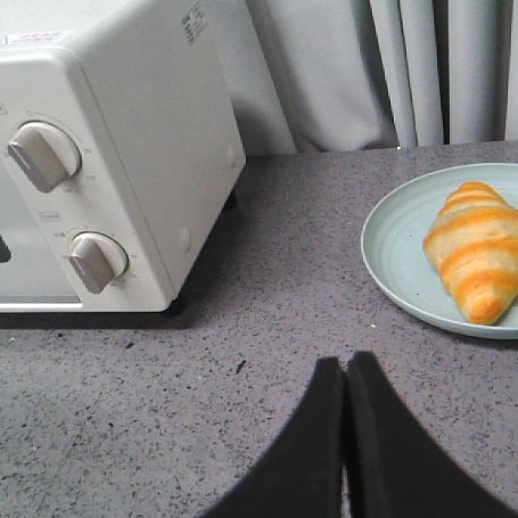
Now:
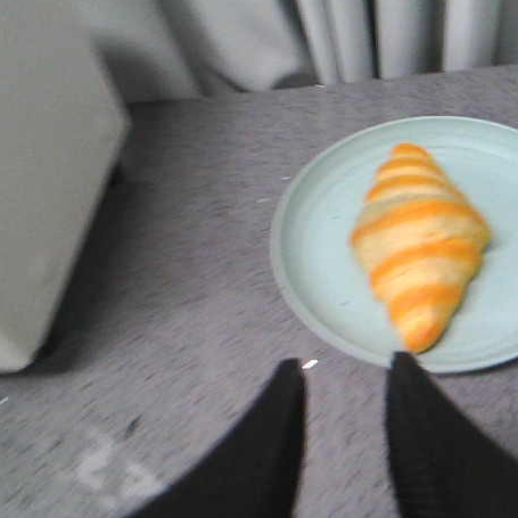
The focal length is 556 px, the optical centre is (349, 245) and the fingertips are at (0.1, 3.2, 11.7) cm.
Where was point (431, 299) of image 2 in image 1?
[493, 281]
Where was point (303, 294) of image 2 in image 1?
[384, 282]
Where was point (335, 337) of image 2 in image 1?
[411, 306]
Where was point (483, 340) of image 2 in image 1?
out of view
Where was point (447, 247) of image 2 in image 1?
[508, 244]
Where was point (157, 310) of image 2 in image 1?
[263, 291]
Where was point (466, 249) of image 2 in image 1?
out of view
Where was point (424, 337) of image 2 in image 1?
[486, 310]
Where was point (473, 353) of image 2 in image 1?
out of view
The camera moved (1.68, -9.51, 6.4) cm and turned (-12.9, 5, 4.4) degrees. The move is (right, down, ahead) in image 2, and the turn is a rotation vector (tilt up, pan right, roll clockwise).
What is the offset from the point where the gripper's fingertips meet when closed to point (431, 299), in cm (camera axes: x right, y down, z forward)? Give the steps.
In image 1: (493, 281)
Lens distortion: small
Corrected for the turn = (493, 281) rotated by (12.9, -5, -4.4) degrees = (441, 146)
Parallax in y = 146 − 299 = -153 px
Pixels from centre = 146 − 245 = -99 px
Depth = (focal length × move down − pixels from centre × move ahead) ÷ parallax = (556 × (-9.51) − (-99) × 6.4) ÷ (-153) = (-5287.56 − (-633.6)) ÷ (-153) = -4653.96 ÷ (-153) = 30.4 cm
Right of the camera = (x − centre x) × depth ÷ focal length = (431 − 349) × 30.4 ÷ 556 = 4.5 cm
Down from the camera = (y − centre y) × depth ÷ focal length = (299 − 245) × 30.4 ÷ 556 = 3.0 cm
Offset = (right, down, depth) − fingertips = (4.5, 3.0, 30.4) − (0.1, 3.2, 11.7) = (4.4, -0.2, 18.7) cm
Is that point where the fingertips would close? no
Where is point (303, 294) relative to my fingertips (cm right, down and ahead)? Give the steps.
In image 1: (384, 282)
Lens distortion: small
Corrected for the turn = (384, 282) rotated by (12.9, -5, -4.4) degrees = (333, 155)
Parallax in y = 155 − 294 = -139 px
Pixels from centre = 155 − 245 = -90 px
Depth = (focal length × move down − pixels from centre × move ahead) ÷ parallax = (556 × (-9.51) − (-90) × 6.4) ÷ (-139) = (-5287.56 − (-576)) ÷ (-139) = -4711.56 ÷ (-139) = 33.9 cm
Right of the camera = (x − centre x) × depth ÷ focal length = (303 − 349) × 33.9 ÷ 556 = -2.8 cm
Down from the camera = (y − centre y) × depth ÷ focal length = (294 − 245) × 33.9 ÷ 556 = 3.0 cm
Offset = (right, down, depth) − fingertips = (-2.8, 3.0, 33.9) − (0.1, 3.2, 11.7) = (-2.9, -0.2, 22.2) cm
Is that point where the fingertips would close? no
